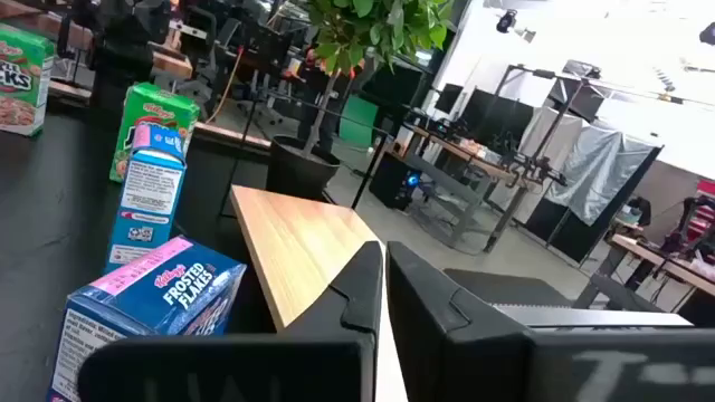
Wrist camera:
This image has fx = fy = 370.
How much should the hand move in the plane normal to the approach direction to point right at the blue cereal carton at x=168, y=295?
left: 9.3 centimeters, then down: 3.8 centimeters
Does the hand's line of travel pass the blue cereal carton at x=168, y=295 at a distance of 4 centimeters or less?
no
